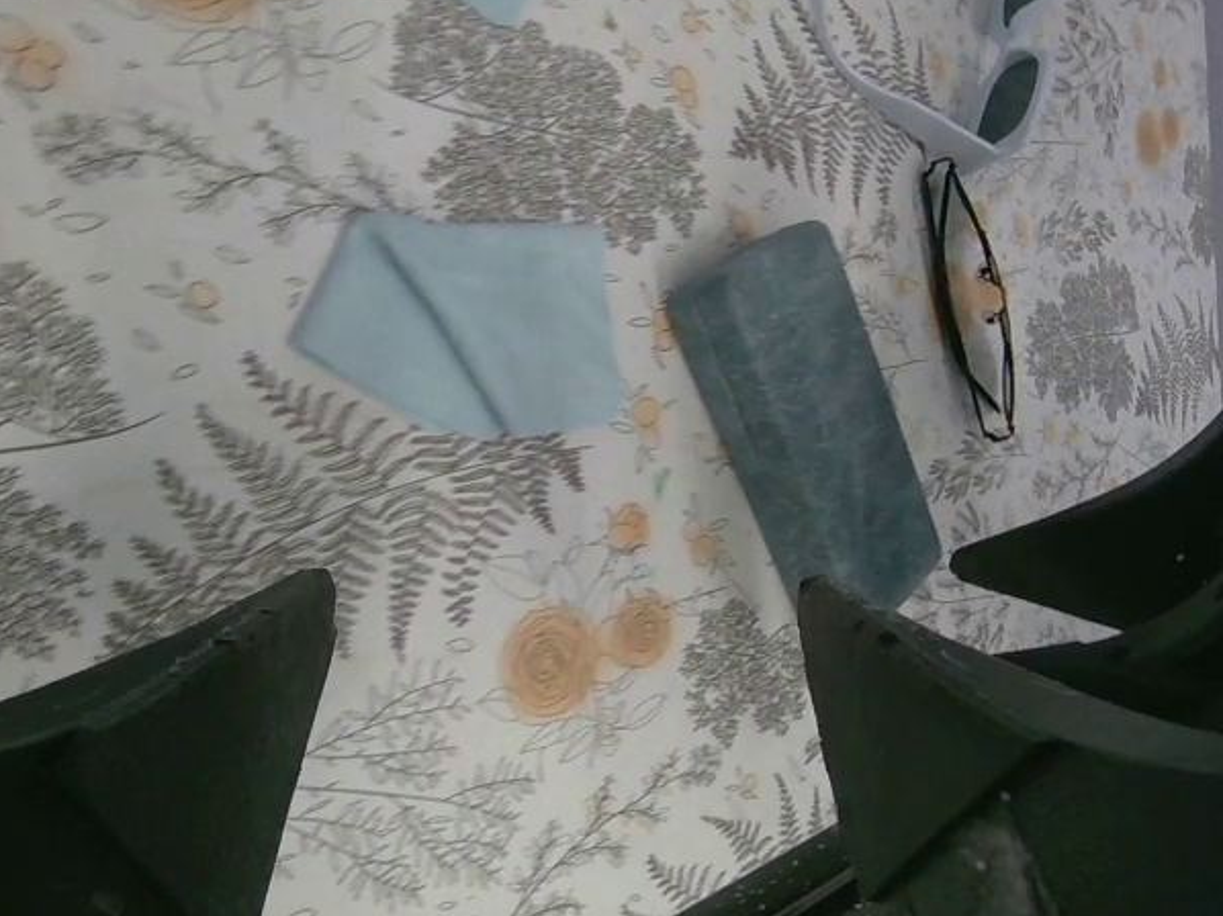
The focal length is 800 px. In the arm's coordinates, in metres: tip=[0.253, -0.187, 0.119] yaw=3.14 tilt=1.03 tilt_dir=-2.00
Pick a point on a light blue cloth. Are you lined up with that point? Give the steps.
Light blue cloth: at (475, 328)
Going straight down, the gripper lands at: (359, 554)
Error right in the image ≈ 0.035 m
Error up in the image ≈ 0.072 m
Image right, in the arm's axes = (cos(yaw), sin(yaw)) = (cos(3.14), sin(3.14)) = (-1.000, 0.002)
Image up, in the arm's axes = (-sin(yaw), cos(yaw)) = (-0.002, -1.000)
Move = error right × image right + error up × image up = 0.035 × (-1.000, 0.002) + 0.072 × (-0.002, -1.000) = (-0.035, -0.072) m
Target = tip + move = (0.253, -0.187) + (-0.035, -0.072) = (0.218, -0.259) m
Length of the move = √((-0.035)² + (-0.072)²) = 0.080 m
Lined up (within 0.02 m)? 0.080 ≥ 0.02, so no
